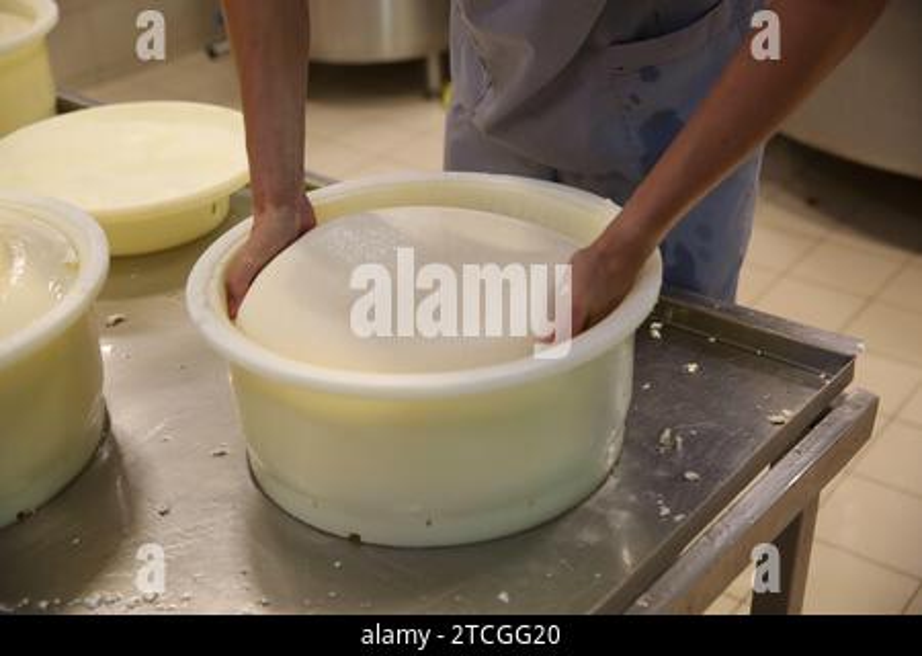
### Looking at the white plastic container near column 433, row 417, how wide is it? Measure in m.
0.36 meters

### What is the direct line distance between the cheese in vat near column 394, row 242 and the white plastic container near column 433, row 417? Measure in m.
0.26 meters

### depth from camera for the white plastic container near column 433, row 417
Measure in m.
1.57 meters

### Along whichever side is longest, how long is the cheese in vat near column 394, row 242? Measure in m.
0.33 meters

### What distance separates the cheese in vat near column 394, row 242 from the camera? Measure in m.
1.76 meters

